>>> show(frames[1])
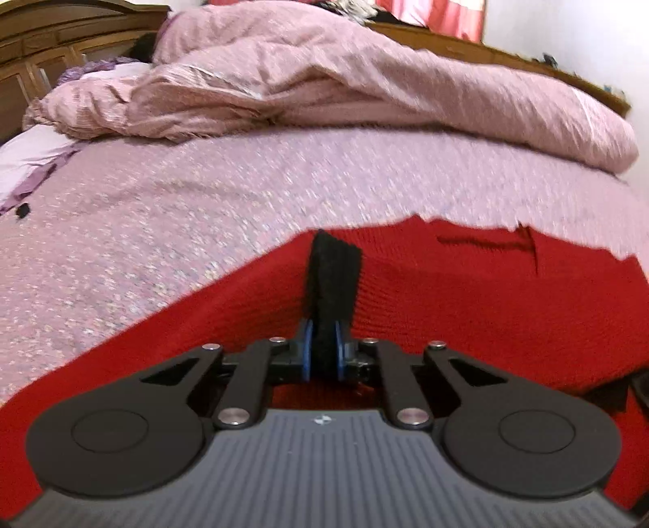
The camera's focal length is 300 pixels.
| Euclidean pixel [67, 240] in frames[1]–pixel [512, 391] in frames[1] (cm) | 41 |
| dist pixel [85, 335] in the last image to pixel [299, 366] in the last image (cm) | 20 |
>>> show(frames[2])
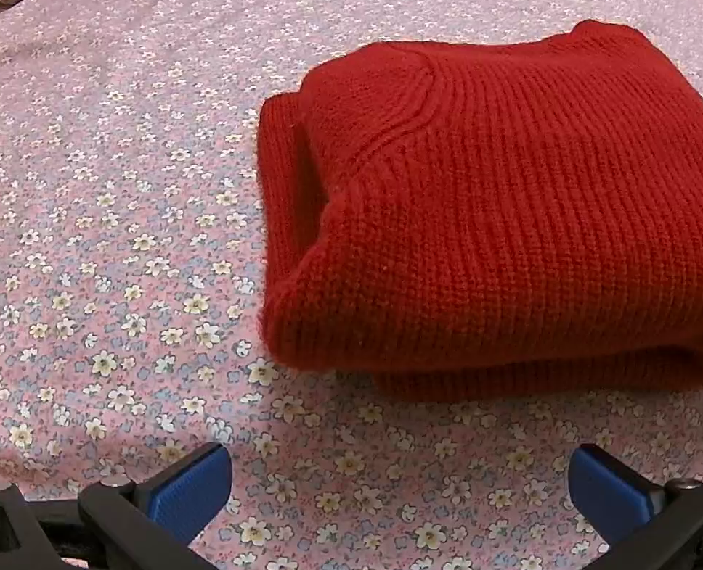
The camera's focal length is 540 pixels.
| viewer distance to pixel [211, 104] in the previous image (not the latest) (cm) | 48 |
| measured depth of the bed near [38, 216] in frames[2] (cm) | 26 |
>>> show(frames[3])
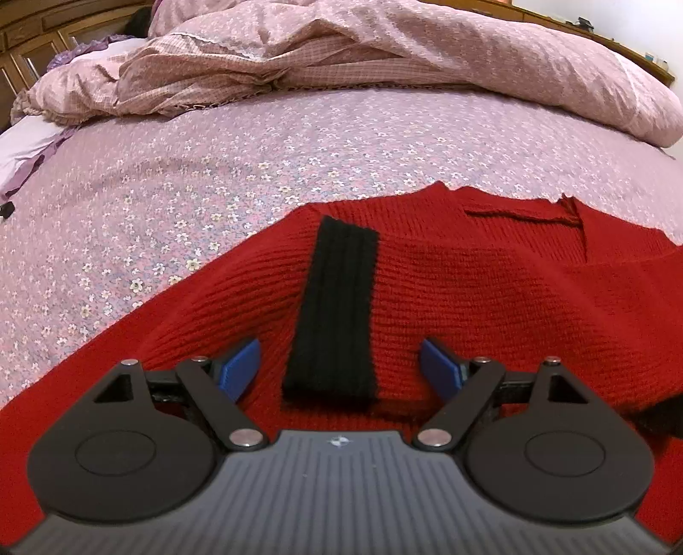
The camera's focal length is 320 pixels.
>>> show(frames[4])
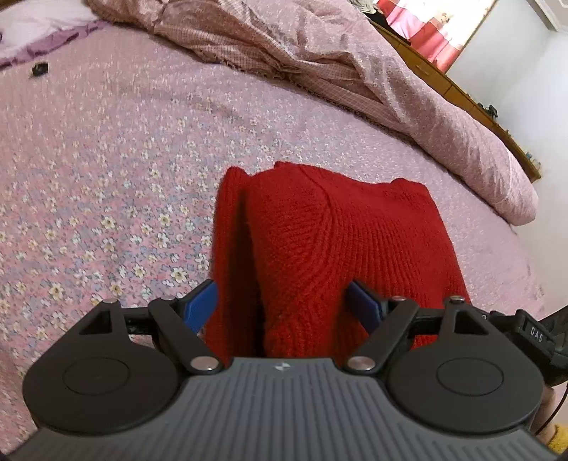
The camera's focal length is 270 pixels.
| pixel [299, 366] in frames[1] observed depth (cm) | 9 |
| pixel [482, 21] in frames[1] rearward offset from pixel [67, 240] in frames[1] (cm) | 145 |
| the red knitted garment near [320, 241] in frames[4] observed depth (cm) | 15 |
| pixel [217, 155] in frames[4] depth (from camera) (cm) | 27 |
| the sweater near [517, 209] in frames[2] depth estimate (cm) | 16 |
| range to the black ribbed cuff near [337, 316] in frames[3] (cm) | 15 |
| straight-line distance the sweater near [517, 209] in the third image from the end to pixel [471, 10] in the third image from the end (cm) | 37 |
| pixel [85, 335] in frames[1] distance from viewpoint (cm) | 18 |
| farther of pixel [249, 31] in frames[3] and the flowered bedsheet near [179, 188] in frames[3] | pixel [249, 31] in frames[3] |
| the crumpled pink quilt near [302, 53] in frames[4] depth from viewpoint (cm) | 45 |
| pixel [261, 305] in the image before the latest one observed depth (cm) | 15 |
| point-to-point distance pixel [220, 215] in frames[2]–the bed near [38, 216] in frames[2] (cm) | 11 |
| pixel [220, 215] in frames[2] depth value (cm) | 27 |
